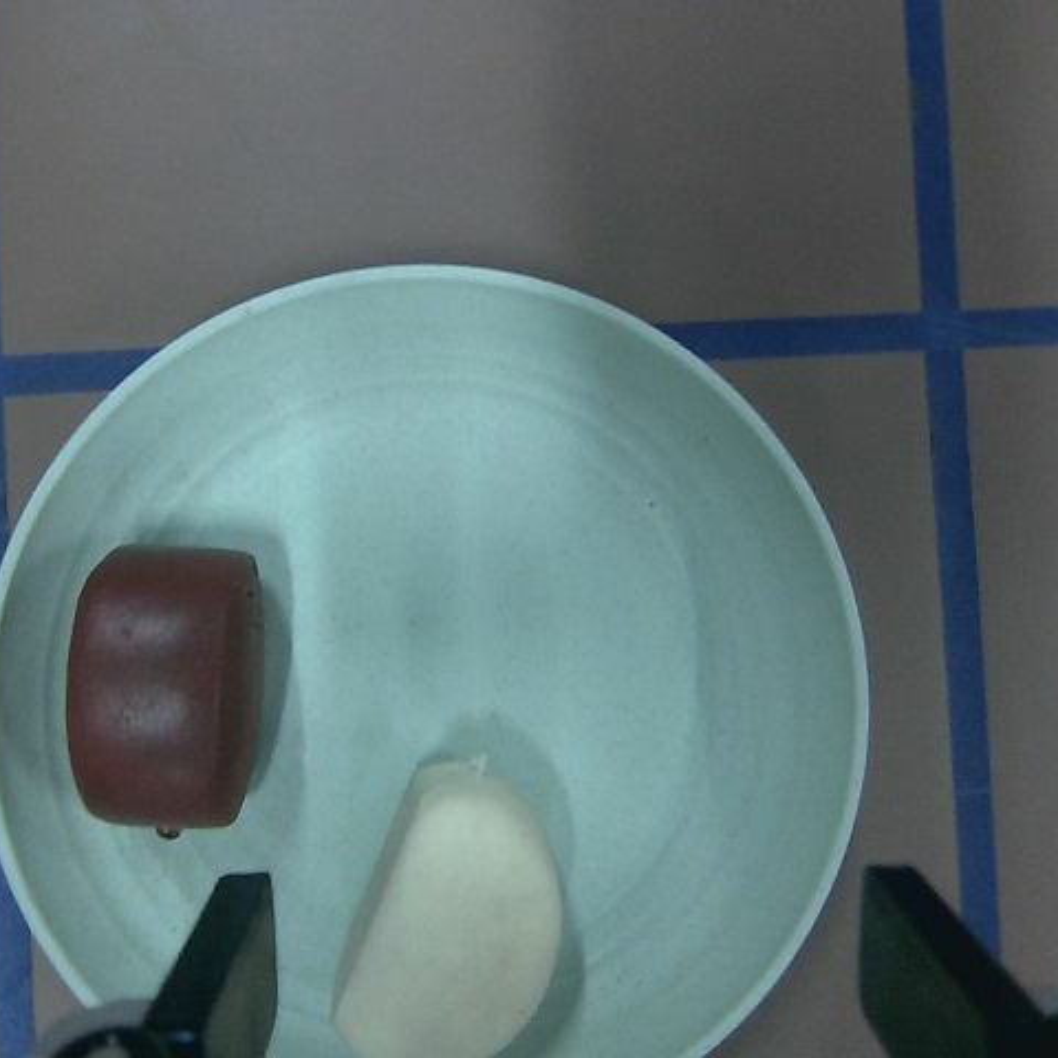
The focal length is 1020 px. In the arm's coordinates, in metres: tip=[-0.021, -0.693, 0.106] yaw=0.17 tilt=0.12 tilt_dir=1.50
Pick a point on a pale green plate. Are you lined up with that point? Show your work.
Pale green plate: pixel (543, 552)
Spot straight below the gripper: (528, 790)
Error right in the image ≈ 0.006 m
Error up in the image ≈ 0.054 m
Image right, in the arm's axes = (cos(yaw), sin(yaw)) = (cos(0.17), sin(0.17)) = (0.986, 0.169)
Image up, in the arm's axes = (-sin(yaw), cos(yaw)) = (-0.169, 0.986)
Move = error right · image right + error up · image up = 0.006 · (0.986, 0.169) + 0.054 · (-0.169, 0.986) = (-0.003, 0.054) m
New position = tip + move = (-0.021, -0.693) + (-0.003, 0.054) = (-0.024, -0.639) m
Distance to move = √((-0.003)² + 0.054²) = 0.054 m
Lined up (within 0.02 m)? 0.054 ≥ 0.02, so no
